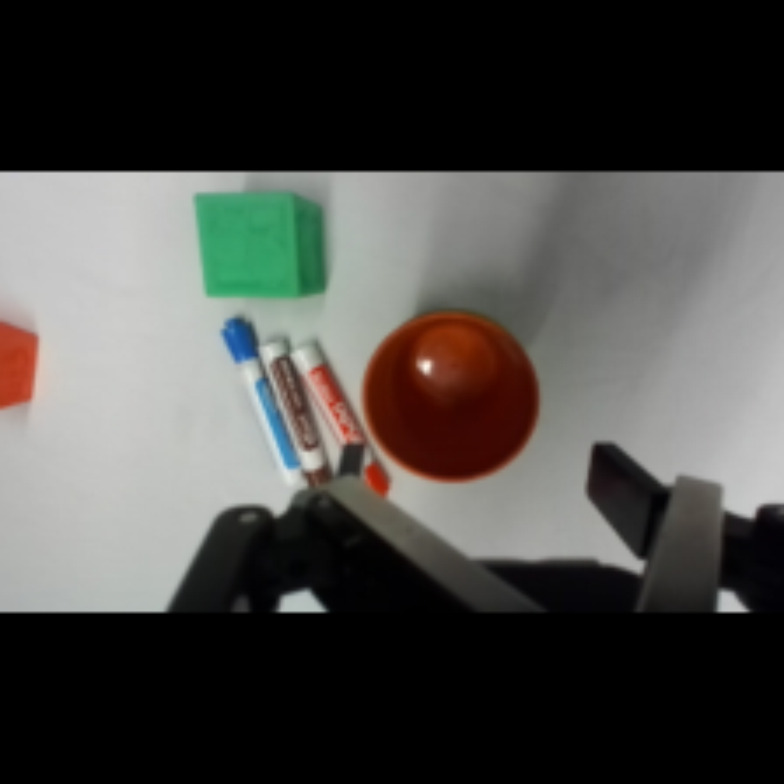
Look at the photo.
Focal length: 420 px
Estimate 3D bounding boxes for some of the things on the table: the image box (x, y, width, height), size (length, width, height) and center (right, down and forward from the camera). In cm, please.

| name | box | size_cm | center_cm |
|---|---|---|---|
| green block | [196, 192, 130, 106] | [5.9, 5.3, 5.3] | [-7.3, -8.6, 25.7] |
| orange bowl | [364, 312, 175, 171] | [8.5, 7.5, 8.9] | [3.4, -0.4, 24.5] |

